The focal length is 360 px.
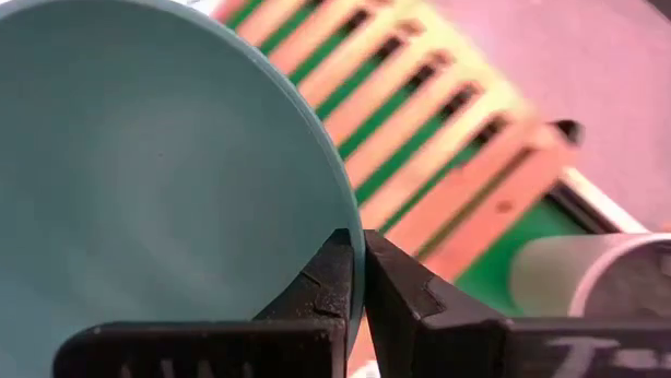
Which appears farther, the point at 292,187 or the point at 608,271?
the point at 608,271

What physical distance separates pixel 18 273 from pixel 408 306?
139 millimetres

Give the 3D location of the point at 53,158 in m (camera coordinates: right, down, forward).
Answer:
(-0.097, -0.010, 0.119)

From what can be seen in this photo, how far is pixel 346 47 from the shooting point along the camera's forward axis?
0.779ft

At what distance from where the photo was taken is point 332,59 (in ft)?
0.78

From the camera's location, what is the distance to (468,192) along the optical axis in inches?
9.05

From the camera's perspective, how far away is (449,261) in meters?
0.23

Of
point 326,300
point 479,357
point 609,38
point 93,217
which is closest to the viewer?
point 479,357

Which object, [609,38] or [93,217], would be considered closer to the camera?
[93,217]

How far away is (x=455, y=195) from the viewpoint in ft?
0.75

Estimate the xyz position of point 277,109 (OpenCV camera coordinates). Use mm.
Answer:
(-17, -23, 105)

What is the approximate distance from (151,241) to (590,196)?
402mm

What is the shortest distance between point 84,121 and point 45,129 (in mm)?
13

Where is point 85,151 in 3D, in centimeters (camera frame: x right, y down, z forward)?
(-8.6, -1.3, 12.1)

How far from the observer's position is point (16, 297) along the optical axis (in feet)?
0.40

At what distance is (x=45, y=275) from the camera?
0.13m

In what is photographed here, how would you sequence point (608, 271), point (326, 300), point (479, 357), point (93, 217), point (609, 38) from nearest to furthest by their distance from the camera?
point (479, 357), point (326, 300), point (93, 217), point (608, 271), point (609, 38)

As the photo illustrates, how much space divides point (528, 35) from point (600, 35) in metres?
0.24

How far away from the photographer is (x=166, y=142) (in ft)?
0.40

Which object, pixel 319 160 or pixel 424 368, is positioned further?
pixel 319 160

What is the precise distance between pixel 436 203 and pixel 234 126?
15.4 cm

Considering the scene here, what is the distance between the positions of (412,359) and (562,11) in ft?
5.08

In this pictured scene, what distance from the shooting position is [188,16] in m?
0.09
